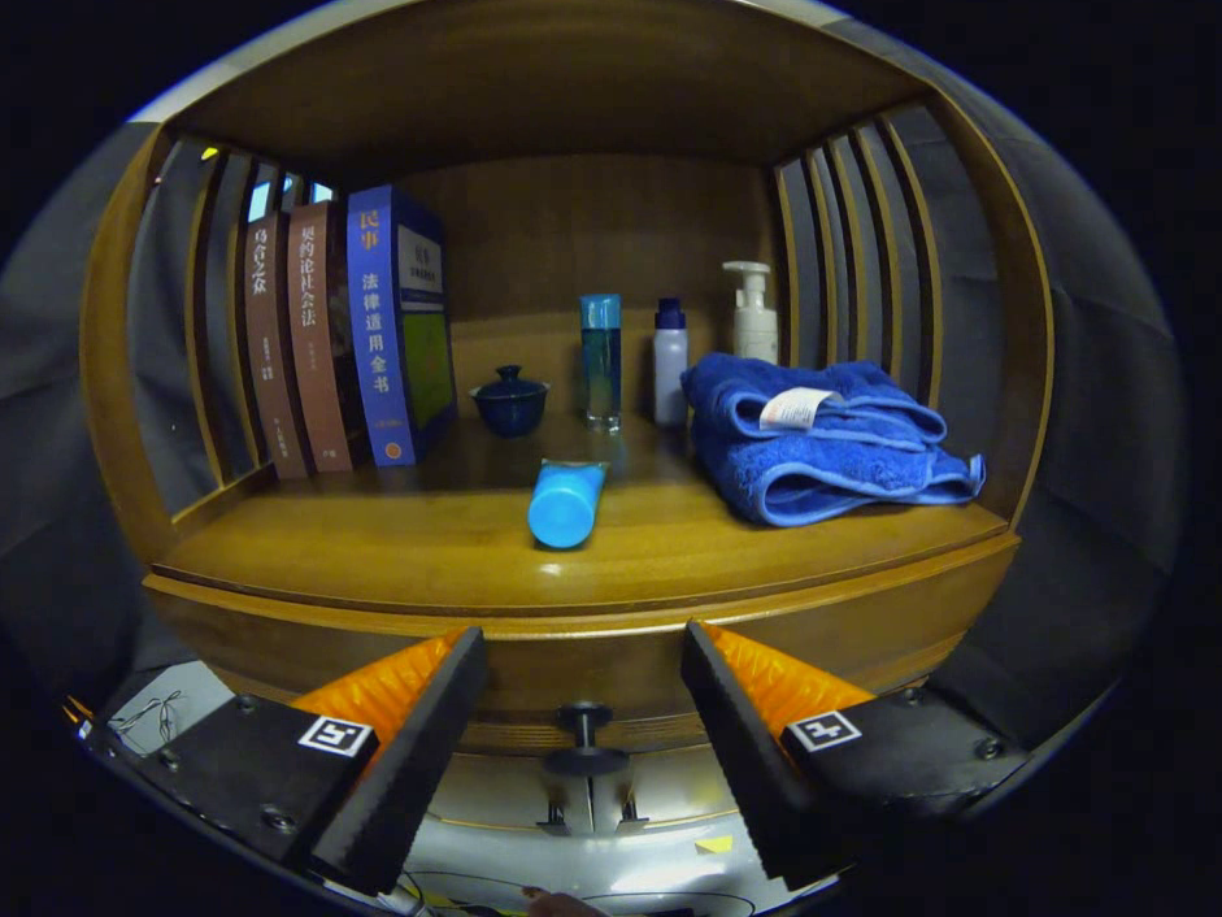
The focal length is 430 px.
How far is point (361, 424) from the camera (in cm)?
33.3
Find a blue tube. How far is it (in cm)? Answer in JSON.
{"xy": [566, 502], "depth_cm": 18.4}
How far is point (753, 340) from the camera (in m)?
0.36
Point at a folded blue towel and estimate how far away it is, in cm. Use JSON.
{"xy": [825, 452], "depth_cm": 18.6}
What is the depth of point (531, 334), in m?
0.44
